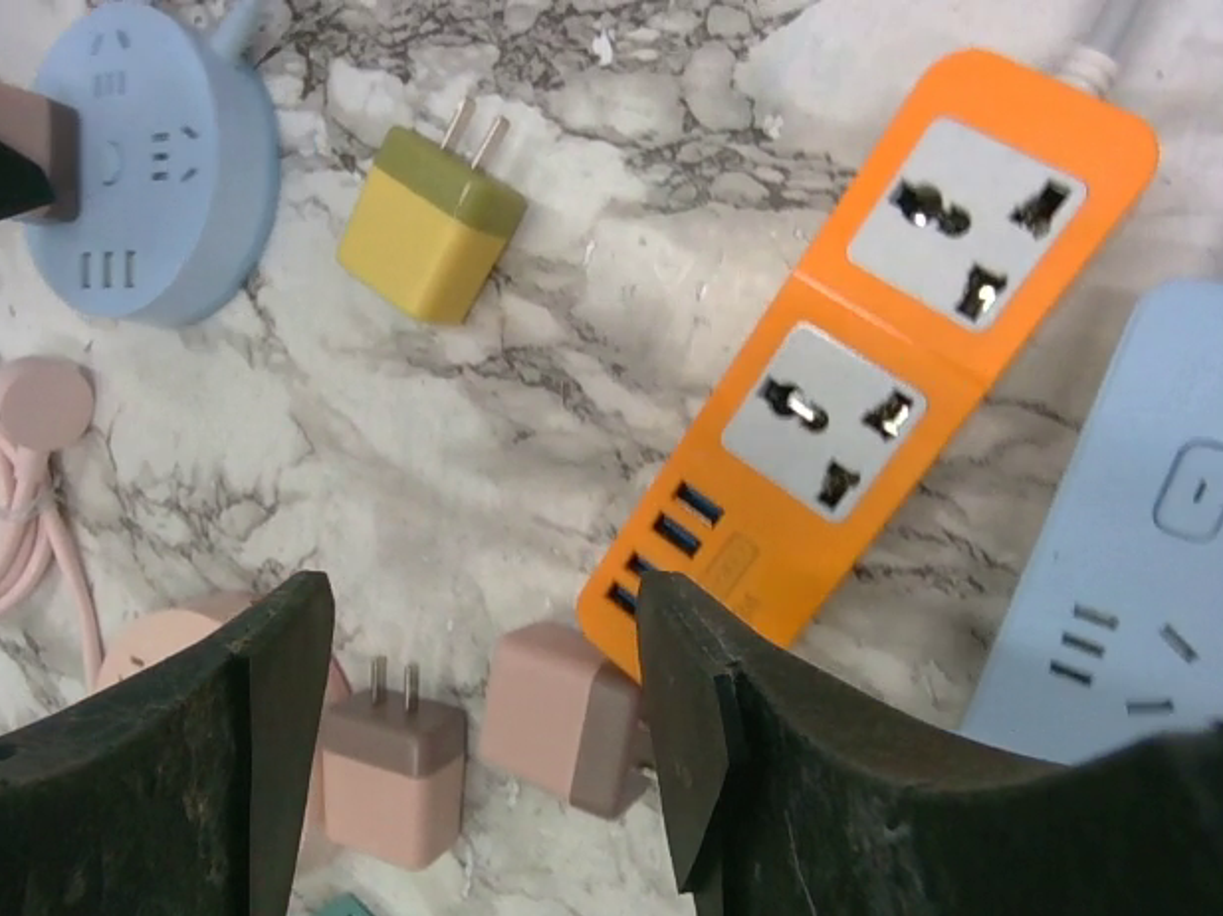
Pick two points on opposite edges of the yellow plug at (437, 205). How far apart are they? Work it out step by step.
Actual span ≈ 4.4 cm
Edge pixels: (372, 168), (506, 245)
Span in the image = √((506 - 372)² + (245 - 168)²) = 155 px
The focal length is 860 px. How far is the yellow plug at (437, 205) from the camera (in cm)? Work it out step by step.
Distance = focal length · actual span / span in the image = 860 · 4.4 / 155 = 24.4 cm
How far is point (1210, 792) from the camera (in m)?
0.03
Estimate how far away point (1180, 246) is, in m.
0.18
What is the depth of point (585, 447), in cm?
25.2
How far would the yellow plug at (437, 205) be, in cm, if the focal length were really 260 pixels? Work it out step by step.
Distance = focal length · actual span / span in the image = 260 · 4.4 / 155 = 7.4 cm
